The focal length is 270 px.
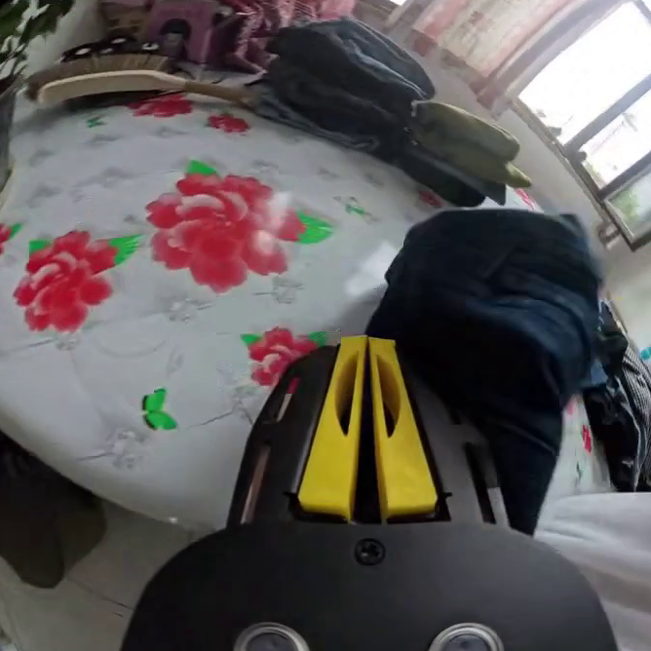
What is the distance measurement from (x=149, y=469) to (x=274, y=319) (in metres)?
0.196

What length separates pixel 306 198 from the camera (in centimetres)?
42.9

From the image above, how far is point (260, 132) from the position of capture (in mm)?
473

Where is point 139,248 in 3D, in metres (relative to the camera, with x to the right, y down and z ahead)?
(-0.218, -0.089, 0.278)

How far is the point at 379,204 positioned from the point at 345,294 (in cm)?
25.9

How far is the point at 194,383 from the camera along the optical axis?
9.40 inches

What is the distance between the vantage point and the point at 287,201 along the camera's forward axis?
40.7 centimetres

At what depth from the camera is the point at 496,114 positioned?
3.899 feet

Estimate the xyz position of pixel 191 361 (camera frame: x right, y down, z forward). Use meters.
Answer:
(-0.129, 0.032, 0.248)

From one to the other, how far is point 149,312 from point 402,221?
471mm

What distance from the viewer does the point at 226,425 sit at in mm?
232

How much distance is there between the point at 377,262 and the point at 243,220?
8.45 inches

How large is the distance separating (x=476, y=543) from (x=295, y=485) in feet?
0.149

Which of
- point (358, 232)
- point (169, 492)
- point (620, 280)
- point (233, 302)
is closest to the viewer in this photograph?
point (169, 492)

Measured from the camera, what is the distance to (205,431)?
0.222m

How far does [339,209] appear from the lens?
455 millimetres

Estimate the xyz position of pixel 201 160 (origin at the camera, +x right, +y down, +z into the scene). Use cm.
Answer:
(-20.7, -25.9, 37.6)

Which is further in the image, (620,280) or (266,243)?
(620,280)

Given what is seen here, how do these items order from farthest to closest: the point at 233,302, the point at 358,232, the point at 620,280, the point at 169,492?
the point at 620,280 → the point at 358,232 → the point at 233,302 → the point at 169,492

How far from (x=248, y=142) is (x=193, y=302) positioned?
0.350 m

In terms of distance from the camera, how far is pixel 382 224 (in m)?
0.488

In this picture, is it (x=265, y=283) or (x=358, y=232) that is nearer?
(x=265, y=283)

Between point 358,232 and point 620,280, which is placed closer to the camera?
point 358,232
